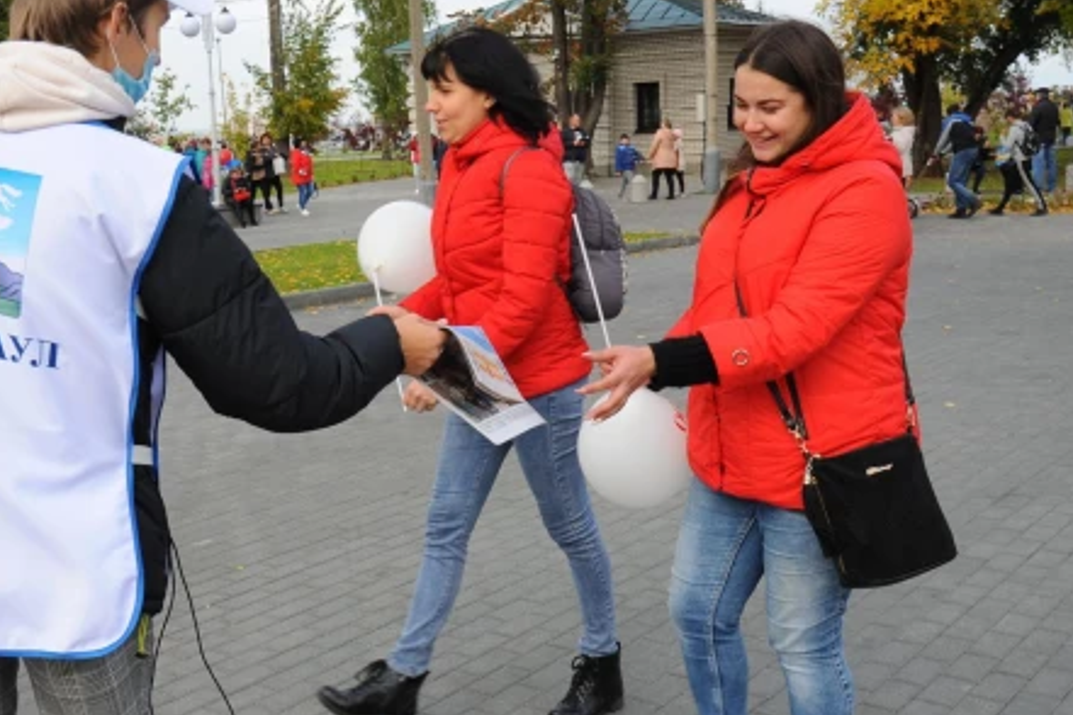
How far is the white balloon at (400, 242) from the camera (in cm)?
399.6
